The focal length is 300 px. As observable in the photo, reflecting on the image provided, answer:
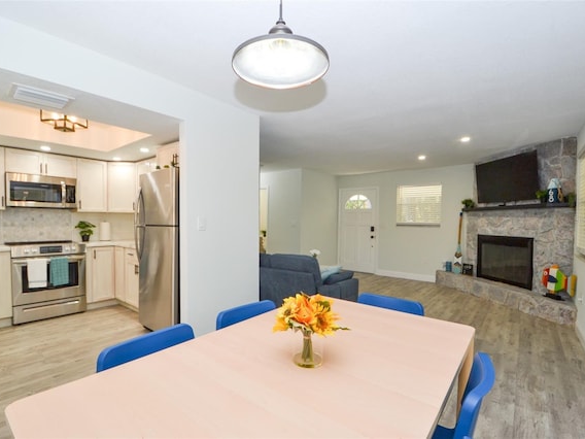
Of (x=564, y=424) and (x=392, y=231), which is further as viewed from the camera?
(x=392, y=231)

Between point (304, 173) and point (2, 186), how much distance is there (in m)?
4.92

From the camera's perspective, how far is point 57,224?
4247 mm

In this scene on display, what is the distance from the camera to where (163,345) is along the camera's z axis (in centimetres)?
138

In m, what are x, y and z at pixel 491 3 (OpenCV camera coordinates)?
(1.02, -1.11, 1.60)

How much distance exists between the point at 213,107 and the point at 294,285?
6.96 ft

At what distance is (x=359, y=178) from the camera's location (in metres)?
7.52

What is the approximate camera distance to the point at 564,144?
4295mm

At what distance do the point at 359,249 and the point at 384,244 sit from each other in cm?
64

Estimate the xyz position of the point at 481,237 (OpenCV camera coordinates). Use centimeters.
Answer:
(336, 32, 555)

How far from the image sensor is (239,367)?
1121 millimetres

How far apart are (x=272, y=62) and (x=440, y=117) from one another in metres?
2.66

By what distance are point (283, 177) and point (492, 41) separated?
5.15 meters

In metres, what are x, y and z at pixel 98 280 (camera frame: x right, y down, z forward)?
(-2.70, 0.85, 4.12)

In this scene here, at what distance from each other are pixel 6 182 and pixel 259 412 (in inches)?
176

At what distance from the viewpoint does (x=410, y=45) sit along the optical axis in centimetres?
197

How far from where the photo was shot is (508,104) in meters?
2.99

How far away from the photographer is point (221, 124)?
9.53 feet

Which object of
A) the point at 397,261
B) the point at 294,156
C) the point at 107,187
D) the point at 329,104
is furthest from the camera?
the point at 397,261

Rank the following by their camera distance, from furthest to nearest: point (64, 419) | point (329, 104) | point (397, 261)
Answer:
point (397, 261) > point (329, 104) > point (64, 419)

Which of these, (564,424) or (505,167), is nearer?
(564,424)

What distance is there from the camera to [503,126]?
3.66 metres

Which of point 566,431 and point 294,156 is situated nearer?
point 566,431
